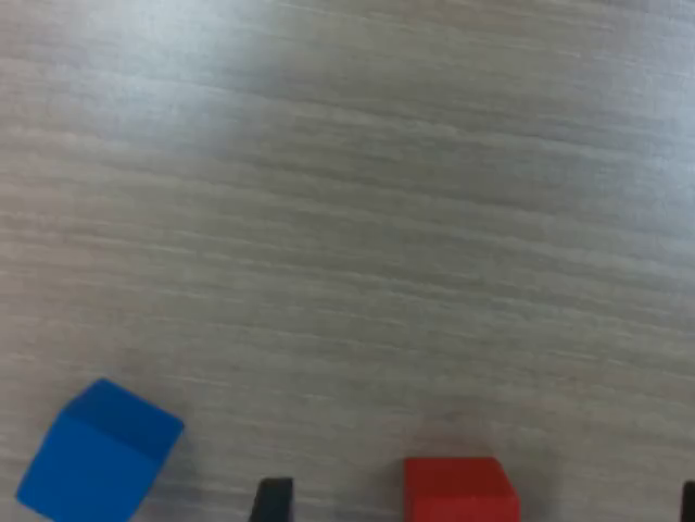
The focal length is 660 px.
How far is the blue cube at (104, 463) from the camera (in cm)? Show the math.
True span ≈ 2.5 cm
Endpoints: (49, 432), (147, 488)
Apparent span = √((147 − 49)² + (488 − 432)²) = 113 px
Depth = focal length × true span ÷ apparent span = 660 × 2.5 ÷ 113 = 14.6 cm
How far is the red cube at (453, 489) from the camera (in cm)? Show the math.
True span ≈ 2.6 cm
Endpoints: (405, 489), (513, 489)
Apparent span = 513 − 405 = 108 px
Depth = focal length × true span ÷ apparent span = 660 × 2.6 ÷ 108 = 15.9 cm
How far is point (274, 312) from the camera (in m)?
0.176
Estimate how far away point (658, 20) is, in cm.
17.1
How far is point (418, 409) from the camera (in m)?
0.179
